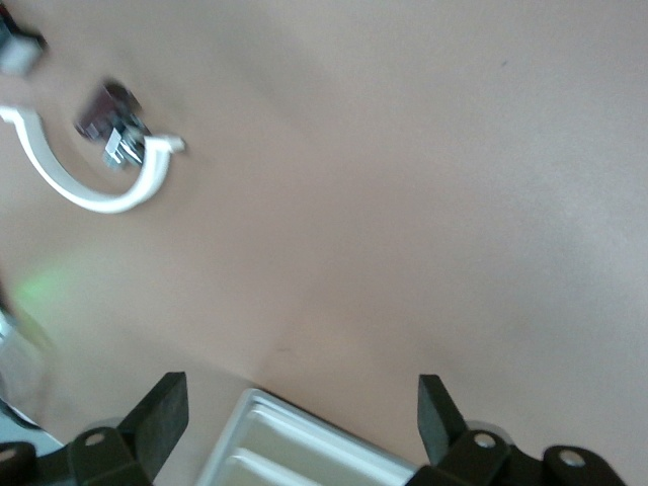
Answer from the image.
Give the depth of pixel (628, 113) relative to the camera. Give it in metres. Digits only.
0.31
How far away from the viewer does pixel (618, 263) sit? Give it in metres. Digits only.
0.36
is pixel (380, 280) further away than 0.3 m from cam
Return a boolean.
true
Ranking pixel (130, 156) and pixel (281, 458) by distance from the camera, which comes out farther?
pixel (281, 458)
what is distance of pixel (274, 52) to the camera
Give it in metres. Digits only.
0.34
